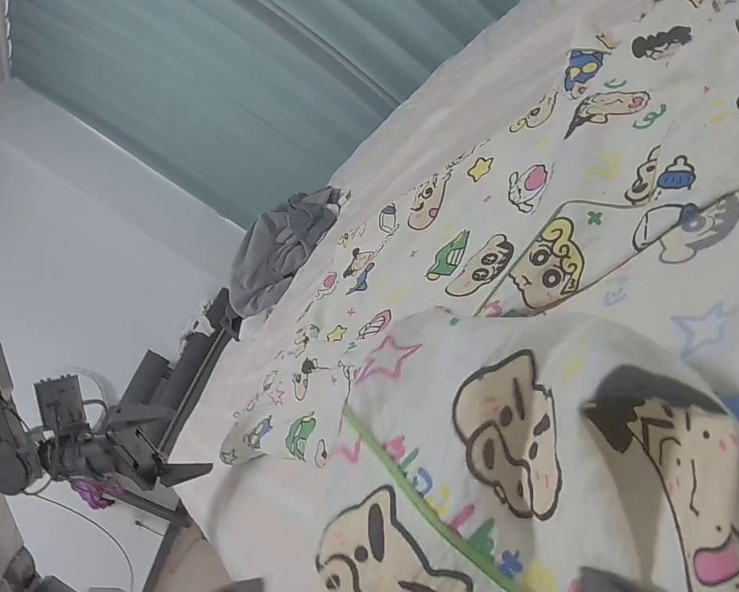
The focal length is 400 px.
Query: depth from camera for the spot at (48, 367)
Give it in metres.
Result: 2.30
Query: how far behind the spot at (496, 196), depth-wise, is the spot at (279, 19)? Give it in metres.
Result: 1.30
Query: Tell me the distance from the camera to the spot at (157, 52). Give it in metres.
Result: 1.91
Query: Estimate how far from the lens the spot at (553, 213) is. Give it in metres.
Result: 0.22
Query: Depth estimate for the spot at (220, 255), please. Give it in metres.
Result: 2.90
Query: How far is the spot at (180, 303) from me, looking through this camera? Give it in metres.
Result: 2.78
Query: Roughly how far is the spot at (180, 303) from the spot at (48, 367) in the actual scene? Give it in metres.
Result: 1.01
